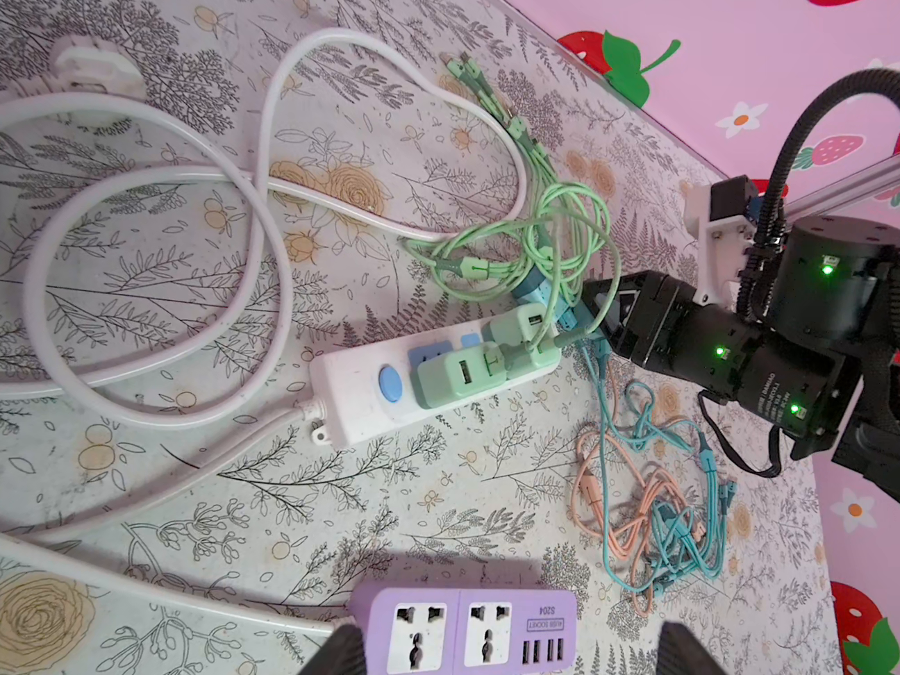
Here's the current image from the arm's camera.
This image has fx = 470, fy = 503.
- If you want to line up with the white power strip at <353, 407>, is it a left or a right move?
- left
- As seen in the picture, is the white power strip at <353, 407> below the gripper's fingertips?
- no
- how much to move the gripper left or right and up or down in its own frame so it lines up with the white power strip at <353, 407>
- left: 9.2 centimeters, then down: 4.4 centimeters
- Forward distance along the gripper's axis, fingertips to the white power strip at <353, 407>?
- approx. 16.3 centimeters
